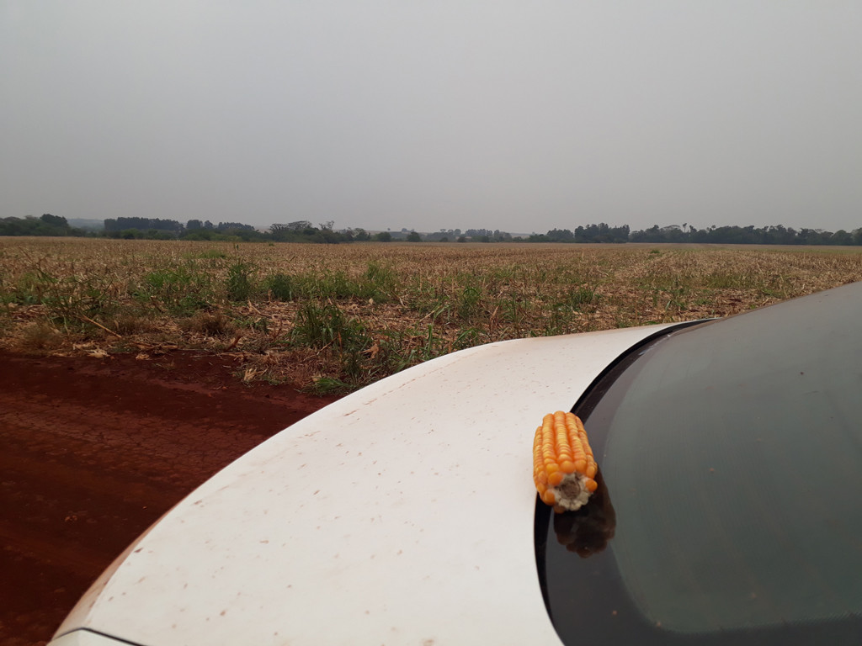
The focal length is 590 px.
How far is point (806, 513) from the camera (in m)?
0.409
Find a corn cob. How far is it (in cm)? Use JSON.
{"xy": [563, 463], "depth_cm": 49.5}
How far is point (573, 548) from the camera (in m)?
0.459
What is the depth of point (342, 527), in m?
0.518
